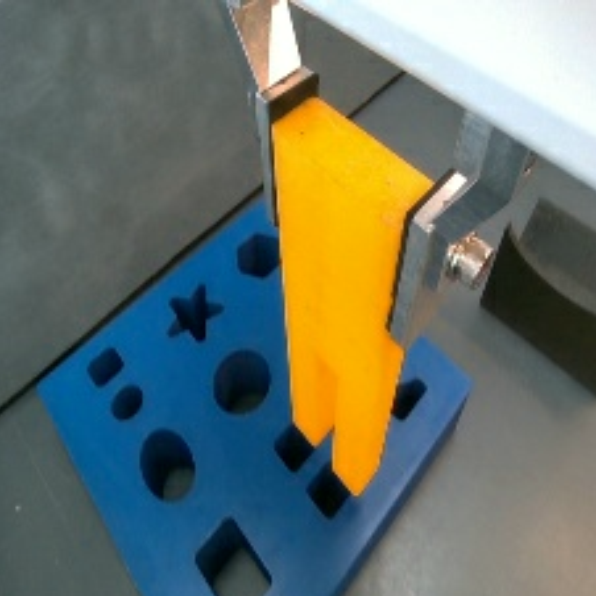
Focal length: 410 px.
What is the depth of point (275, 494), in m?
0.26
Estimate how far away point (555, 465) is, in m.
0.32
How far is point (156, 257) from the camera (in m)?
0.41
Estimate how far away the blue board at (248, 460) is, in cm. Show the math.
Physical size: about 23.3 cm
Edges: (95, 337), (366, 555)
Size in the image = sqrt((366 - 95)^2 + (555 - 337)^2) = 348 px
Distance = focal length * physical size / size in the image = 410 * 23.3 / 348 = 27.5 cm
